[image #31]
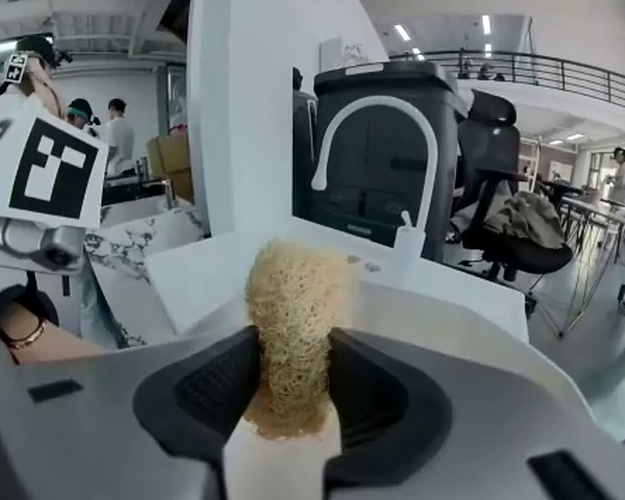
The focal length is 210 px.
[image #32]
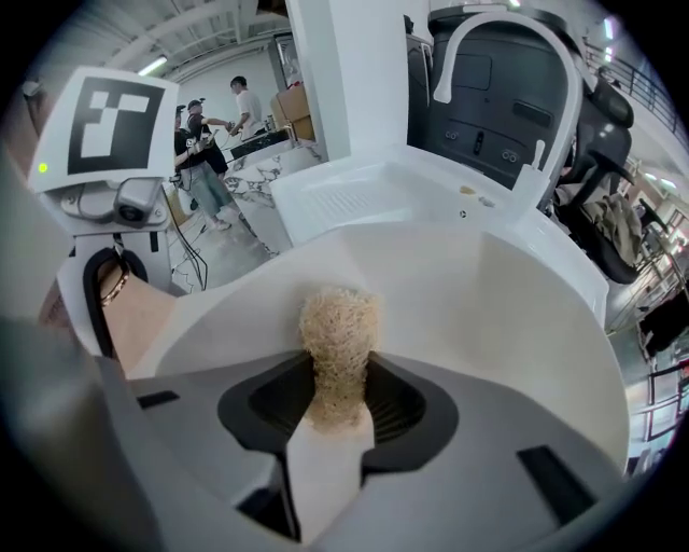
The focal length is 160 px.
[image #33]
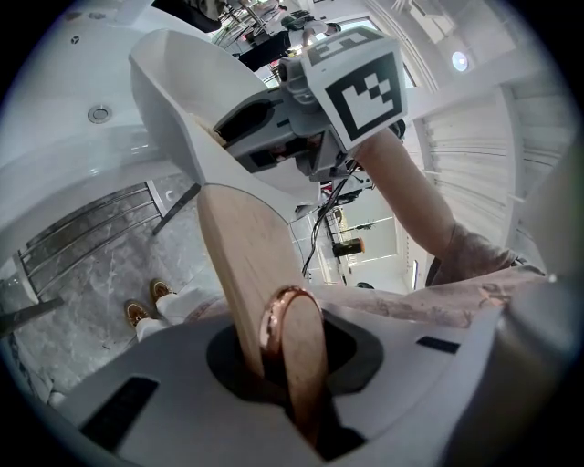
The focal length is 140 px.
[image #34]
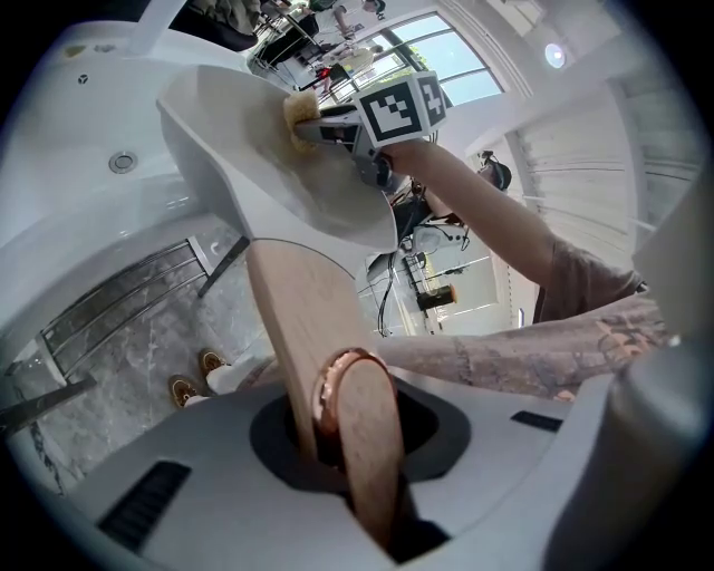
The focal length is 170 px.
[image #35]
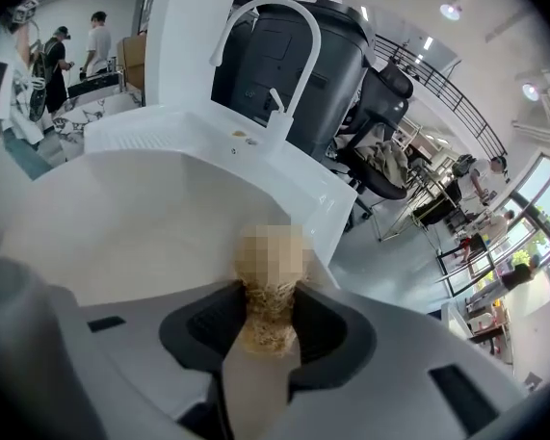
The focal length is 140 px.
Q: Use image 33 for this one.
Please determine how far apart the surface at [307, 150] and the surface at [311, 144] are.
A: The distance from the surface at [307, 150] to the surface at [311, 144] is 0.3 inches.
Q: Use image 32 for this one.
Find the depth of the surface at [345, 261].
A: The depth of the surface at [345, 261] is 4.3 inches.
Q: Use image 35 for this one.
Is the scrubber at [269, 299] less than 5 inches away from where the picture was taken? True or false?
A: True.
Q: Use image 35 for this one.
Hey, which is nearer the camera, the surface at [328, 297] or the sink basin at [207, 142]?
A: Between the sink basin at [207, 142] and the surface at [328, 297], the nearer to the camera turns out to be the surface at [328, 297].
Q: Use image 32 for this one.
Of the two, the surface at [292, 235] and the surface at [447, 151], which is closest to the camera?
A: For the surface at [292, 235] versus the surface at [447, 151], closer to the camera is the surface at [292, 235].
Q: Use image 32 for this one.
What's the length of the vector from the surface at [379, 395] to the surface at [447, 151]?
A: The segment joining the surface at [379, 395] and the surface at [447, 151] has a length of 32.1 inches.
